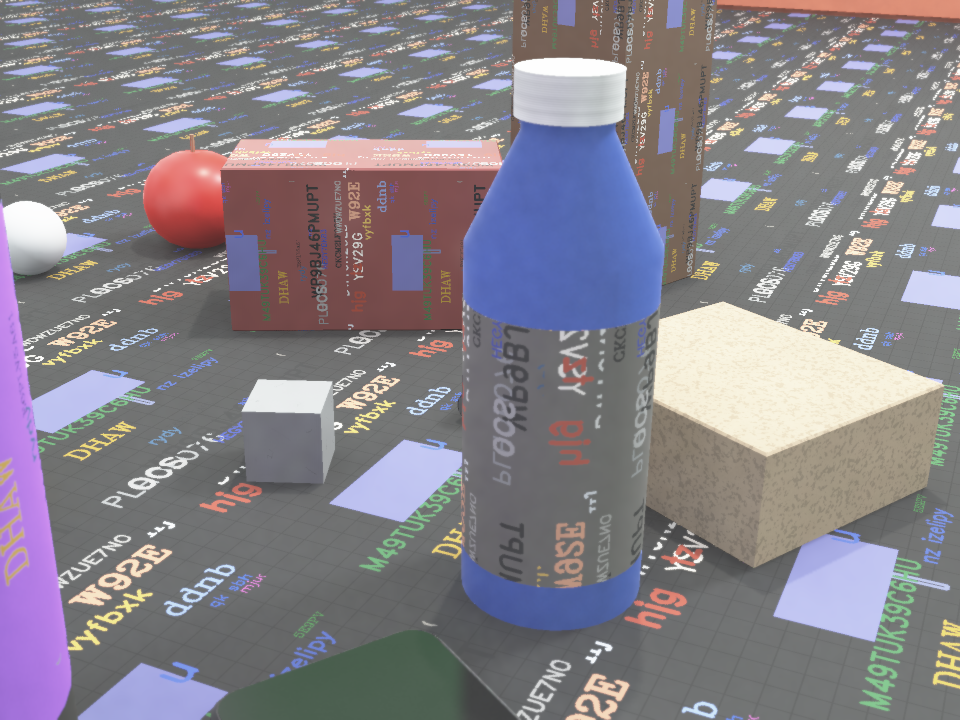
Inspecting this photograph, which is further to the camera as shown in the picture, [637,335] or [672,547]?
[672,547]

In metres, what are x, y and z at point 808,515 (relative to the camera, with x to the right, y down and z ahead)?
(0.109, 0.052, 0.396)

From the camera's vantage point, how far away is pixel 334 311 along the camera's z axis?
574 mm

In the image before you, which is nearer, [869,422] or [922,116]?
[869,422]

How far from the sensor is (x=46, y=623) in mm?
249

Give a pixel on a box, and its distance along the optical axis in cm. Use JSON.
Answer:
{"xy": [779, 432], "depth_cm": 38.5}

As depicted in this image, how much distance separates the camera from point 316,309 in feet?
1.882

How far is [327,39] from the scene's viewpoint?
151.7cm

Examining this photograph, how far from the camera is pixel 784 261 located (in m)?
0.688

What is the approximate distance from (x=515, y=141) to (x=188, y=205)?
1.255 ft

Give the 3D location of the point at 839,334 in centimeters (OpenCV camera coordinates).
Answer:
(17.6, -1.2, 58.2)

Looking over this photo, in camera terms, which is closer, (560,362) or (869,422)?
(560,362)

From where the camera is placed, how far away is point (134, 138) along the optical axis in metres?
0.970

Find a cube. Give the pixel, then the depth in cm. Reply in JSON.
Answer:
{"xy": [289, 431], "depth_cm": 42.9}

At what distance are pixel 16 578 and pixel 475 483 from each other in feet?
0.482

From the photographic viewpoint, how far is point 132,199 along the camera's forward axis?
0.797 m

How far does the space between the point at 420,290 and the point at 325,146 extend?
0.290 ft

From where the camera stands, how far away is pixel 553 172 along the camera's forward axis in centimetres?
31.4

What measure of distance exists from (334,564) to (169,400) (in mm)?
151
